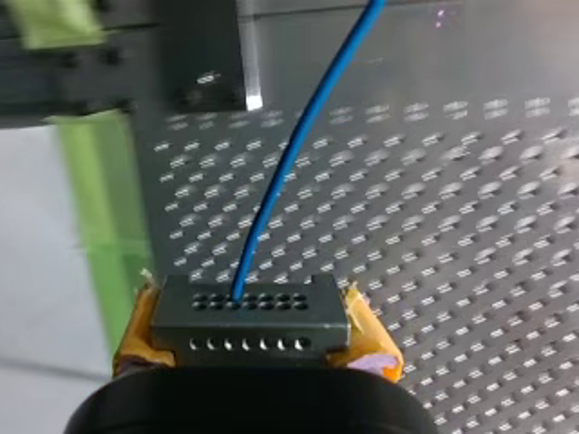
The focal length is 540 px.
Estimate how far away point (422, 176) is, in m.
0.309
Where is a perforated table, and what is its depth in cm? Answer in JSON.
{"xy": [489, 225], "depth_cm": 31.1}
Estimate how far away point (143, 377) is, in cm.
8.8
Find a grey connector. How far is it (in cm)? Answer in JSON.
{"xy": [248, 313], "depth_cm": 12.4}
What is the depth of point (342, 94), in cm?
30.2
